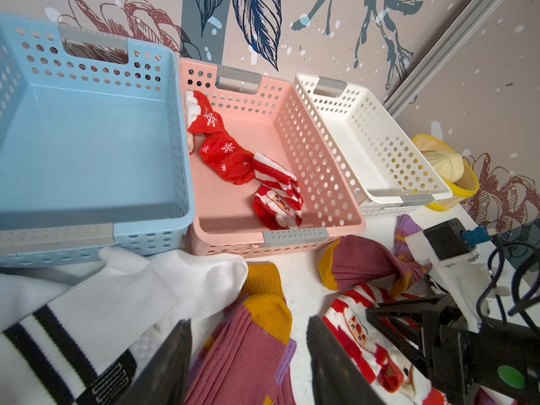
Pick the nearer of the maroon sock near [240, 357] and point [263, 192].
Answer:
maroon sock near [240, 357]
